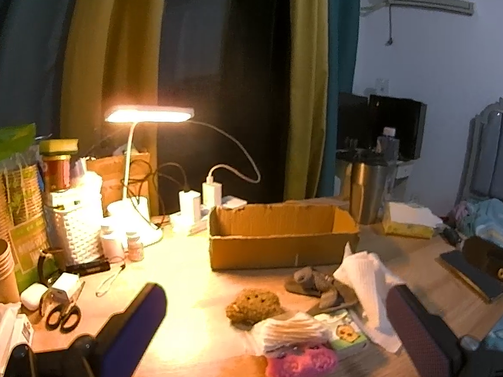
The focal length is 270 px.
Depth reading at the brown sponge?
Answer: 32.4 cm
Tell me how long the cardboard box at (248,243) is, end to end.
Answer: 24.8 cm
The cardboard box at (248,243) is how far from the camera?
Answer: 41.4 cm
